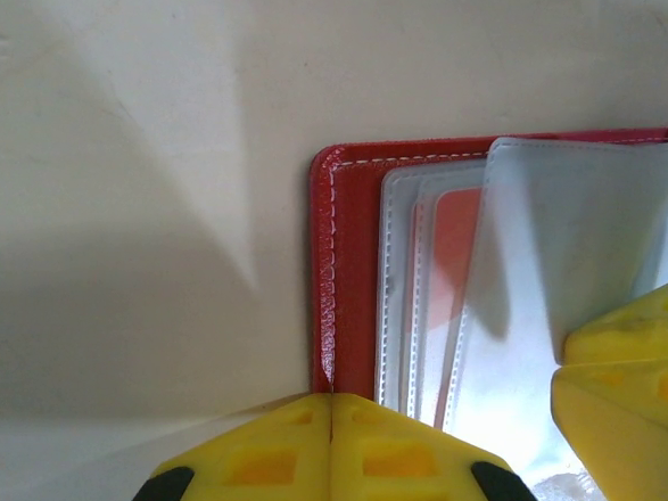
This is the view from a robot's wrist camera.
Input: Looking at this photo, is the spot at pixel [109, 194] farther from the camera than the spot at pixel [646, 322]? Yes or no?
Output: No
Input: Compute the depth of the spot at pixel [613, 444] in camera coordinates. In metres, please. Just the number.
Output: 0.087
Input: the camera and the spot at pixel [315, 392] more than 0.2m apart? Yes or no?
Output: No
